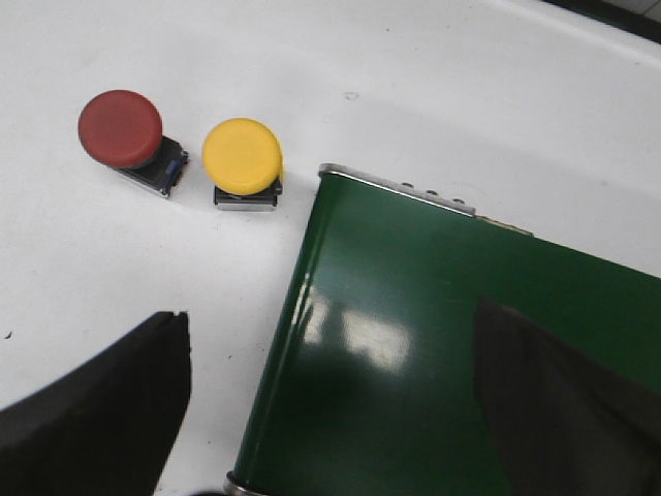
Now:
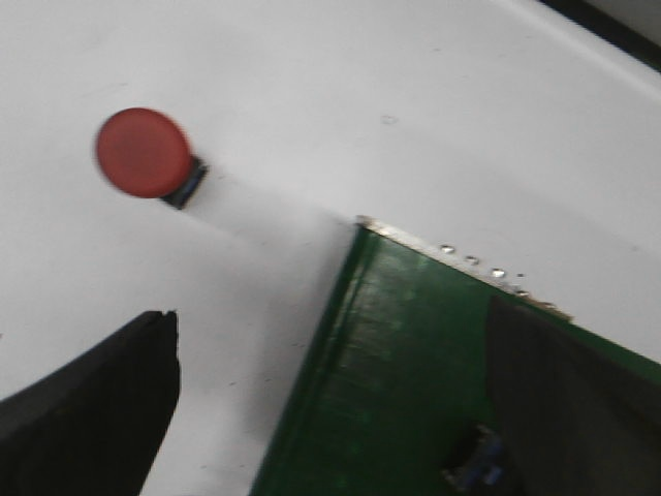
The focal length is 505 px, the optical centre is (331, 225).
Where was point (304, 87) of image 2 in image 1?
[268, 78]
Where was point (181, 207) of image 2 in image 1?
[168, 195]
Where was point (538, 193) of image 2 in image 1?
[502, 145]
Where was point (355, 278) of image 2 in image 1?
[324, 219]
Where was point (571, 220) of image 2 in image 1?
[539, 166]
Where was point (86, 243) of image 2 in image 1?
[85, 238]
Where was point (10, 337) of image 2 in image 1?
[24, 331]
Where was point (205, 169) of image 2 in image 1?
[186, 156]
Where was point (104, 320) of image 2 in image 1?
[108, 307]
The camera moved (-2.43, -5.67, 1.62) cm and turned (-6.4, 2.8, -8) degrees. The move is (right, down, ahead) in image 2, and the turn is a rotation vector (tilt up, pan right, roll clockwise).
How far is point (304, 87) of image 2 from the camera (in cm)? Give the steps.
Same point in image 1: (268, 78)
Lens distortion: small
With the camera's turn undone = (268, 78) rotated by (6.4, -2.8, 8) degrees = (266, 4)
Shift in y = 4 - 87 = -83 px
Pixels from centre = 4 - 225 = -221 px
Depth = (focal length × move down - pixels from centre × move ahead) / shift = (505 × (-5.67) - (-221) × 1.62) / (-83) = (-2863.35 - (-358.02)) / (-83) = -2505.33 / (-83) = 30.2 cm
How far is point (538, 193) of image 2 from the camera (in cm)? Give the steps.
Same point in image 1: (502, 145)
Lens distortion: small
With the camera's turn undone = (502, 145) rotated by (6.4, -2.8, 8) degrees = (492, 111)
Shift in y = 111 - 193 = -82 px
Pixels from centre = 111 - 225 = -114 px
Depth = (focal length × move down - pixels from centre × move ahead) / shift = (505 × (-5.67) - (-114) × 1.62) / (-82) = (-2863.35 - (-184.68)) / (-82) = -2678.67 / (-82) = 32.7 cm
